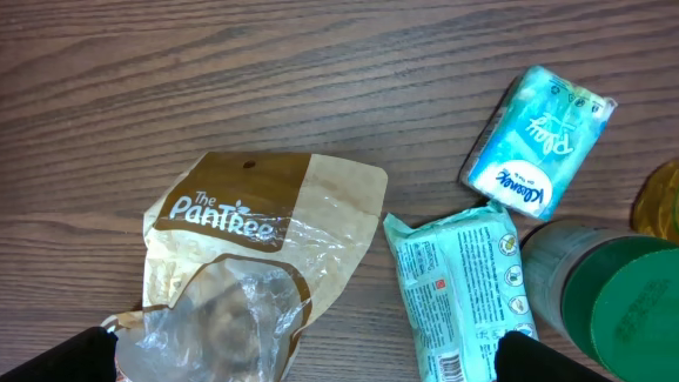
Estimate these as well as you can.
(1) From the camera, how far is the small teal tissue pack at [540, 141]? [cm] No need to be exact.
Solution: I'd say 21 centimeters.
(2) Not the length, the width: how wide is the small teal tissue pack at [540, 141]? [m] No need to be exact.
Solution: Probably around 0.06 meters.
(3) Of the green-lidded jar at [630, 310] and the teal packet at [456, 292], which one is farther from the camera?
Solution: The teal packet is the farther one.
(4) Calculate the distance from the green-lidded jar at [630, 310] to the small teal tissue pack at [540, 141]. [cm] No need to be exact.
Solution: About 9 centimeters apart.
